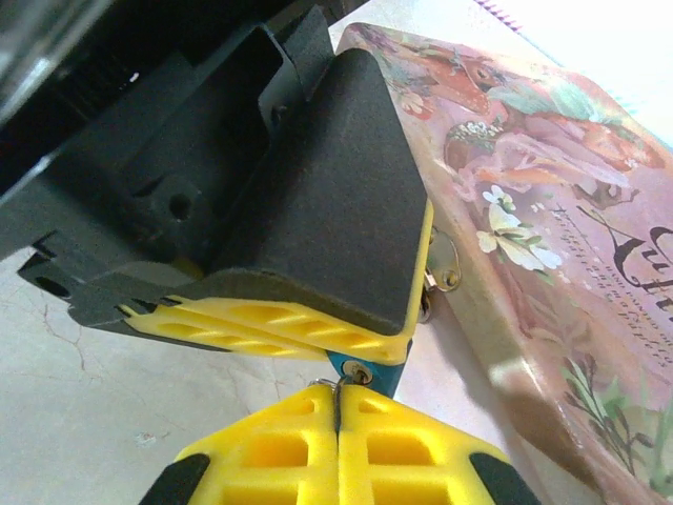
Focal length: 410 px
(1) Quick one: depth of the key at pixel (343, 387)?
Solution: 8.8 centimetres
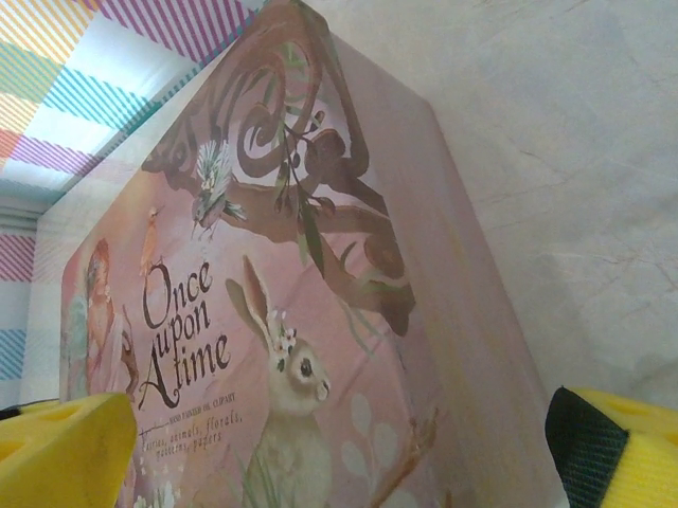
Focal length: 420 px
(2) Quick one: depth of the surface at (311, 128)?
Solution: 11.6 centimetres
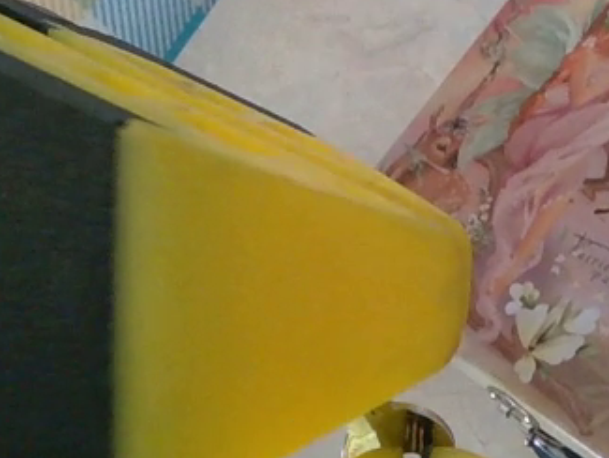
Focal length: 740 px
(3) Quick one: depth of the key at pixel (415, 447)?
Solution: 9.2 centimetres
